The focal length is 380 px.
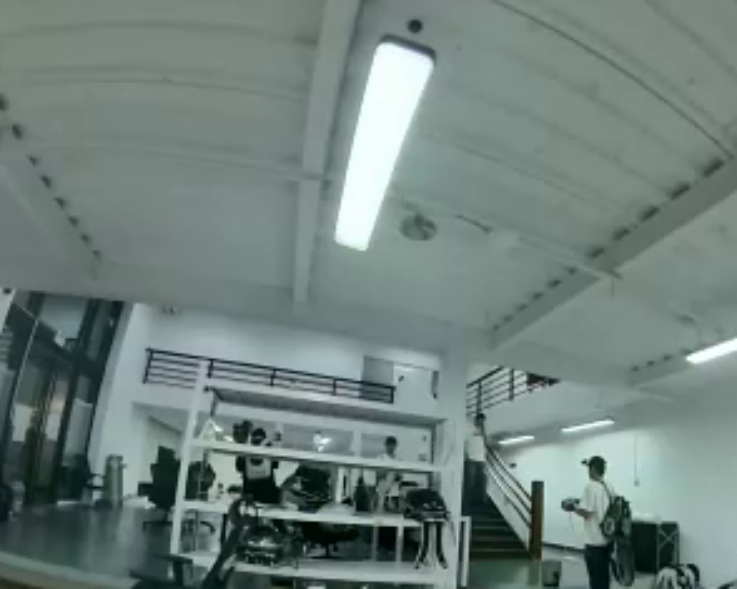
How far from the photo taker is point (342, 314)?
138.24 inches

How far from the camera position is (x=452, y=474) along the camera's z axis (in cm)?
262.9

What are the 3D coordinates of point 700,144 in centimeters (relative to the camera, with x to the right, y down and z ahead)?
(153.5, -86.2, 147.8)

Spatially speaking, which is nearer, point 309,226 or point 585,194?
point 585,194

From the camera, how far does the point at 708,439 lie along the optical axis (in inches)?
133.66

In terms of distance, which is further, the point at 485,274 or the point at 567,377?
the point at 567,377

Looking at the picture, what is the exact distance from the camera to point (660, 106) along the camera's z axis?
1424mm

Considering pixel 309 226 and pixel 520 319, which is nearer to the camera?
pixel 309 226

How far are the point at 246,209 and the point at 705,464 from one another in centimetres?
562.5

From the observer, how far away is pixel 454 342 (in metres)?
3.578

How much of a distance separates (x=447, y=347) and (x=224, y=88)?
2.696 meters

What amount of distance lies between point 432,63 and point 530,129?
757 millimetres

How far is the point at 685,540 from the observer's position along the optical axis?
3054 millimetres

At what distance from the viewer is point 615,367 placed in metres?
3.890

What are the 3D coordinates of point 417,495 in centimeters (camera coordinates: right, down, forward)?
(33.1, 144.5, 247.0)

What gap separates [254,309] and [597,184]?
9.039ft

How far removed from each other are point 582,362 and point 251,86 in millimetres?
3948

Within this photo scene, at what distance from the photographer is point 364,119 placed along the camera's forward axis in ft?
4.891

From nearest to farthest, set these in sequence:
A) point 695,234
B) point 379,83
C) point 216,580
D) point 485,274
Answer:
point 379,83, point 216,580, point 695,234, point 485,274

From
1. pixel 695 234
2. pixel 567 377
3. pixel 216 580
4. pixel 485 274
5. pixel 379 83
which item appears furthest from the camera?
pixel 567 377

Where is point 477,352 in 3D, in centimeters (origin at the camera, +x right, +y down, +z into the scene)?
(105.8, 53.4, 358.0)

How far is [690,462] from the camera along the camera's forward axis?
3.492 metres

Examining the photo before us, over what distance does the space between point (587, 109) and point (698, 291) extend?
6.299 feet
